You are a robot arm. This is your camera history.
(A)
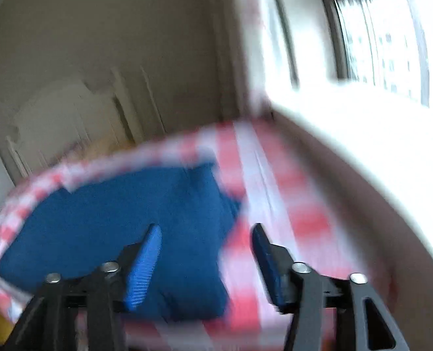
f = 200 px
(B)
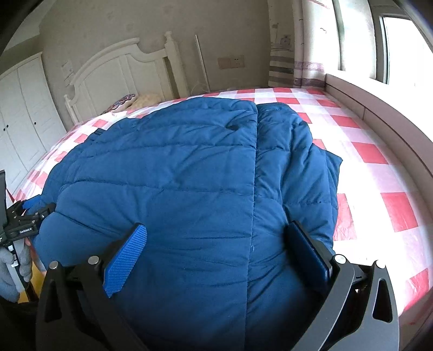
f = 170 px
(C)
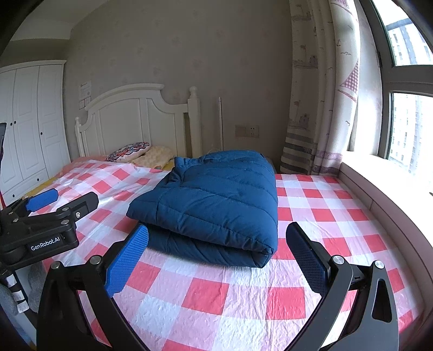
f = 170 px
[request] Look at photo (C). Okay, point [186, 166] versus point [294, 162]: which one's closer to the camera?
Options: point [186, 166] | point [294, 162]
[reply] point [186, 166]
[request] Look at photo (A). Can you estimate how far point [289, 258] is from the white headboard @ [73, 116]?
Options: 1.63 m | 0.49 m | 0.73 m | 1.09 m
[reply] 1.63 m
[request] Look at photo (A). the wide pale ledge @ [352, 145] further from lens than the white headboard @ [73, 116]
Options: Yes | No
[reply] No
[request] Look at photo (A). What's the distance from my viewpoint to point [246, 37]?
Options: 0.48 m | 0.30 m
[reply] 0.48 m
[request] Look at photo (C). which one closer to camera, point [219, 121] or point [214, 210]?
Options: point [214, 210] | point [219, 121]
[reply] point [214, 210]
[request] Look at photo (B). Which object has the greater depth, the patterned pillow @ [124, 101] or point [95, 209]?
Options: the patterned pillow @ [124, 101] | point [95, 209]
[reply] the patterned pillow @ [124, 101]
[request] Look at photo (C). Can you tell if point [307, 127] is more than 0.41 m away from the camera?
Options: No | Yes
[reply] Yes
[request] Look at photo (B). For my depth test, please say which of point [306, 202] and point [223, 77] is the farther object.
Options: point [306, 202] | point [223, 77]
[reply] point [223, 77]
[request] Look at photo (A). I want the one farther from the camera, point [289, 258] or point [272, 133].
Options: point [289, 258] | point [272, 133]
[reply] point [272, 133]
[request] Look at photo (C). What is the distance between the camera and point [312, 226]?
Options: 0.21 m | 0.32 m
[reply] 0.32 m
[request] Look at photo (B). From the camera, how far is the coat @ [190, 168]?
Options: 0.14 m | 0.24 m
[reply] 0.14 m
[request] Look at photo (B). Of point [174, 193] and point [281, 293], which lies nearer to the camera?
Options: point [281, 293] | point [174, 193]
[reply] point [281, 293]
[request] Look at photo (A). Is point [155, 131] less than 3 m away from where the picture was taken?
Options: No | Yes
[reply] Yes
